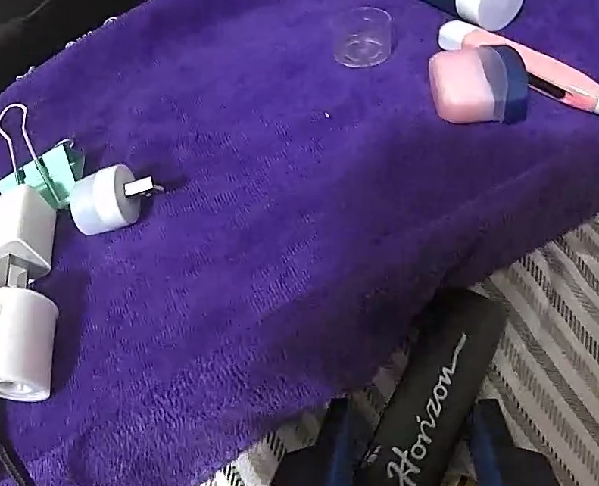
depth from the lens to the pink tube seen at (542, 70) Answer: ~16.2 cm
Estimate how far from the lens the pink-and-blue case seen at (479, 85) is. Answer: ~15.3 cm
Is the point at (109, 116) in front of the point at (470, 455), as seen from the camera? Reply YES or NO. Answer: NO
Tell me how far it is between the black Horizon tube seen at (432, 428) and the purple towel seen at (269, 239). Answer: ~8.0 cm
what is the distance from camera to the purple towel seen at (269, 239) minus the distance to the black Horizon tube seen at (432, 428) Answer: ~5.0 cm
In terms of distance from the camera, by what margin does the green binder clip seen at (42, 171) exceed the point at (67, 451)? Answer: ~8.4 cm
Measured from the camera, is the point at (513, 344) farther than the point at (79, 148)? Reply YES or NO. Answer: NO
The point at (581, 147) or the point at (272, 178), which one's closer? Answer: the point at (581, 147)
